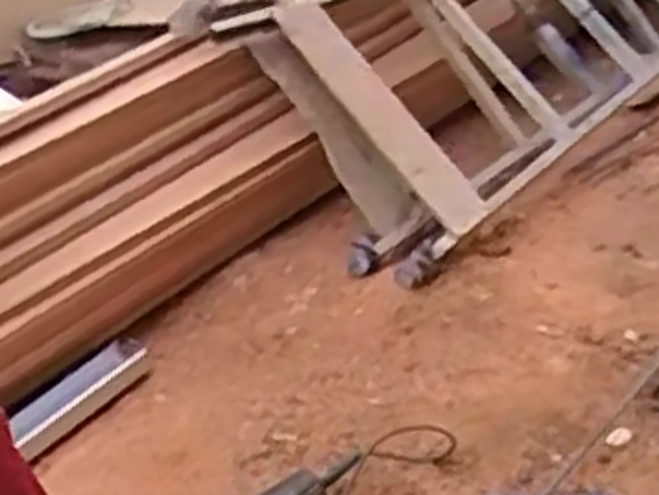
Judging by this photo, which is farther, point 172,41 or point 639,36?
point 639,36

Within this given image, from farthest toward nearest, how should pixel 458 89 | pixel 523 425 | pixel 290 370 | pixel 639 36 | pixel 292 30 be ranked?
pixel 639 36 > pixel 458 89 > pixel 292 30 > pixel 290 370 > pixel 523 425

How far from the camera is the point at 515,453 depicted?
58.06 inches

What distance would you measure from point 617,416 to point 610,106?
1012 millimetres

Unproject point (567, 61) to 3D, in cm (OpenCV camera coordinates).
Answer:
(50.9, -39.7, 243.5)

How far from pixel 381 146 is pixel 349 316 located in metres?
0.330

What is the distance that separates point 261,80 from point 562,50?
2.465 ft

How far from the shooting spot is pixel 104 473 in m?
1.559

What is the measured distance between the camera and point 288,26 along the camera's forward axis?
1975 mm

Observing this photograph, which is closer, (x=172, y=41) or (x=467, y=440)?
(x=467, y=440)

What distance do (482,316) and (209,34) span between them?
0.679 m

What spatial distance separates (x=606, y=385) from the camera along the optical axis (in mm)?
1575

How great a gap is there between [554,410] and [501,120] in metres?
0.831

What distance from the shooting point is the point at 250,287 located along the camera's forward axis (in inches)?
75.98

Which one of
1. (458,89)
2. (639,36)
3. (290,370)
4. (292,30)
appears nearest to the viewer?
(290,370)

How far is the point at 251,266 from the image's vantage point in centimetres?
198.5

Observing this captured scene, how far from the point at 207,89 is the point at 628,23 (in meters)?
1.079

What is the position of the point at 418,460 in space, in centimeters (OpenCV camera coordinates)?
(11.4, 27.4, 146.0)

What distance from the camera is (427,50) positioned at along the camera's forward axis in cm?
225.6

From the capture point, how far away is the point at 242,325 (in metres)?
1.856

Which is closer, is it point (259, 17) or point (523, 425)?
point (523, 425)

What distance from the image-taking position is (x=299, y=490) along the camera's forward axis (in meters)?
1.419

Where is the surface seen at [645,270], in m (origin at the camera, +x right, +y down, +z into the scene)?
(0.498, 0.036, 1.801)
